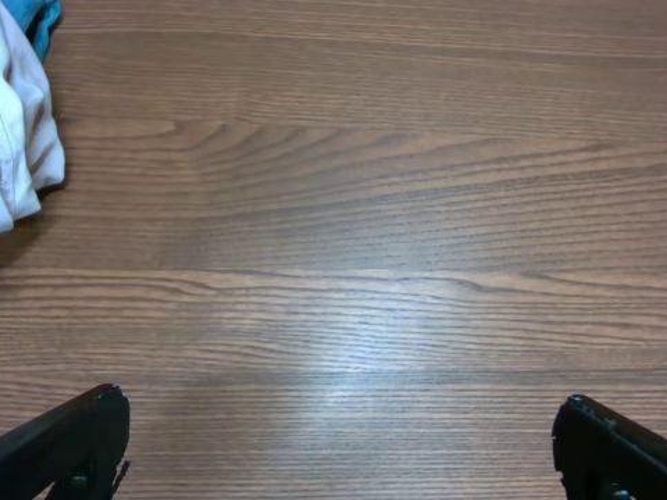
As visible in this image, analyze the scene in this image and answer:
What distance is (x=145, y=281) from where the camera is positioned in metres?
0.318

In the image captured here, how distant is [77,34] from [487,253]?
14.92 inches

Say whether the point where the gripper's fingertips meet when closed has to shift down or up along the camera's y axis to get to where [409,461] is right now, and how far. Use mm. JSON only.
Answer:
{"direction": "down", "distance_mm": 107}

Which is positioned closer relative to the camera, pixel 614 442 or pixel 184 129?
pixel 614 442

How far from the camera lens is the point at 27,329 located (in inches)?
11.87

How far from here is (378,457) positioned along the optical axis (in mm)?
296

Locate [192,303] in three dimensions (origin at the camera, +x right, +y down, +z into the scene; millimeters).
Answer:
(-98, 37, 316)

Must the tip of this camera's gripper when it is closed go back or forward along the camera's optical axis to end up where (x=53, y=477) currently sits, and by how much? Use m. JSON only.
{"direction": "back", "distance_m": 0.021}

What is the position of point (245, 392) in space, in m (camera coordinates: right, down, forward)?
(-0.059, 0.095, 0.302)

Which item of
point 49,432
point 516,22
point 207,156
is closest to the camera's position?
point 49,432

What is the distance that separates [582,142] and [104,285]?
1.319 feet

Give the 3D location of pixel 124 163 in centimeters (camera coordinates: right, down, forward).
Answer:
(-15.8, -6.6, 34.4)

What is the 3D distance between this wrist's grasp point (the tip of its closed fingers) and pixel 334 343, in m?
0.224

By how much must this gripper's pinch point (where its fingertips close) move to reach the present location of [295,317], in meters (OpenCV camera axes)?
(-0.028, 0.014, 0.225)

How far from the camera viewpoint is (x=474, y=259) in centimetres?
34.5

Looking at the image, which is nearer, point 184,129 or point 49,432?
point 49,432

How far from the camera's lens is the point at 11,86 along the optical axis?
284 mm

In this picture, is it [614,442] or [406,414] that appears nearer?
[614,442]

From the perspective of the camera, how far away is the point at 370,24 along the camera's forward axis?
1.334ft

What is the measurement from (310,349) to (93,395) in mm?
234

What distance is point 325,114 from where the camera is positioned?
373mm

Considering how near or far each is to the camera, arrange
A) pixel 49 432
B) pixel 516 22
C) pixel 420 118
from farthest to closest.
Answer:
1. pixel 516 22
2. pixel 420 118
3. pixel 49 432

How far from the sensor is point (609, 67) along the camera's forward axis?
417mm

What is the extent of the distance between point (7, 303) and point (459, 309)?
31.3cm

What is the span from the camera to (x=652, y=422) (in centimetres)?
31.8

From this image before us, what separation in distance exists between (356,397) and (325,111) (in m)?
0.226

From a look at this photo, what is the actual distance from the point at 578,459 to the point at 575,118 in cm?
38.6
